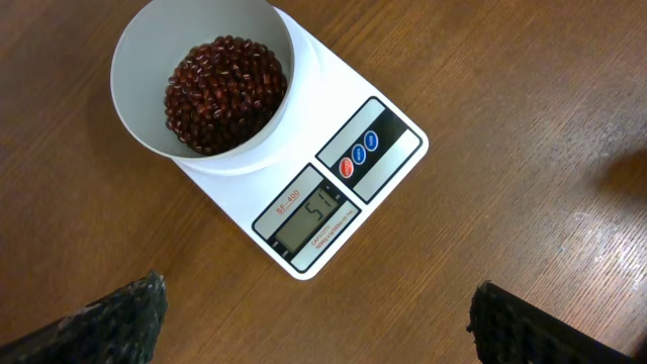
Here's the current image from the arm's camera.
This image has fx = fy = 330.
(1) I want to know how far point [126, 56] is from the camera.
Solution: Point [126, 56] sits about 21.7 cm away.
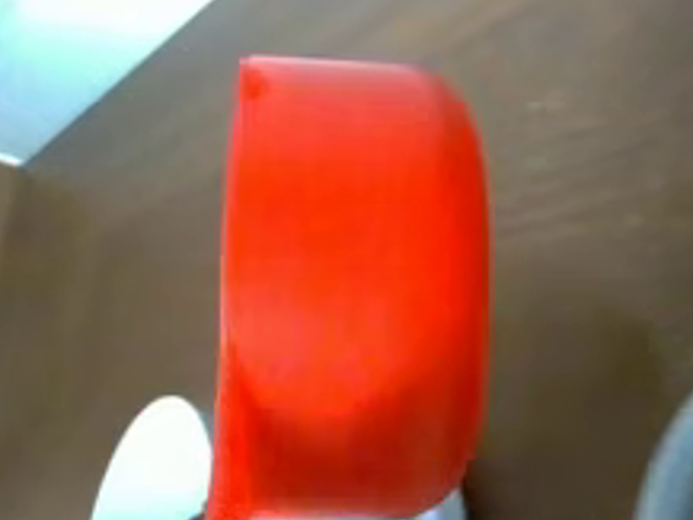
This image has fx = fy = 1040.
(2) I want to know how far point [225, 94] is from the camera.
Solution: Point [225, 94] sits about 67.1 cm away.
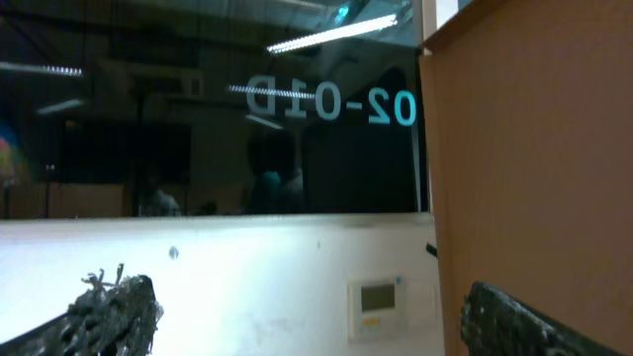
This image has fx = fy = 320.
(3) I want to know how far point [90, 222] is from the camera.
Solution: Point [90, 222] sits about 54.7 cm away.
